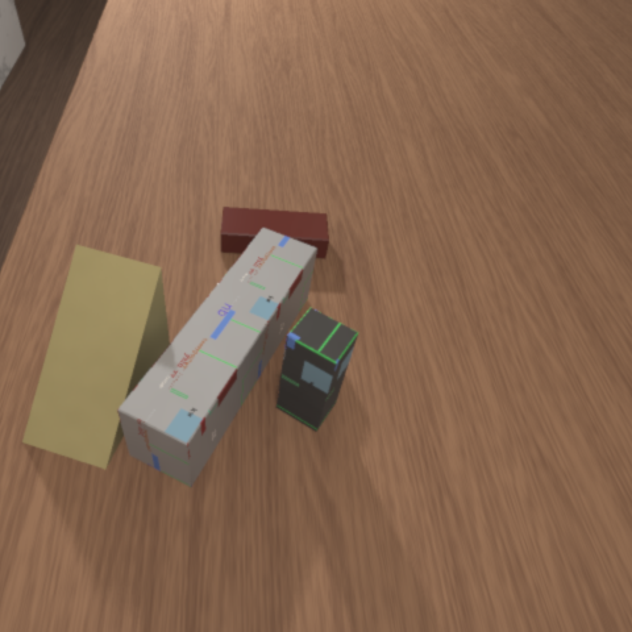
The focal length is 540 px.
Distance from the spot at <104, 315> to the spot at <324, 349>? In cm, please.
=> 13.2 cm
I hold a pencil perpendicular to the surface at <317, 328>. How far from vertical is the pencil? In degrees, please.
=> 0°
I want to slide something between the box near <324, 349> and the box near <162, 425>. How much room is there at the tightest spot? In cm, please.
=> 2.0 cm
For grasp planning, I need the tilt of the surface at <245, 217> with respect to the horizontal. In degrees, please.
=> 0°
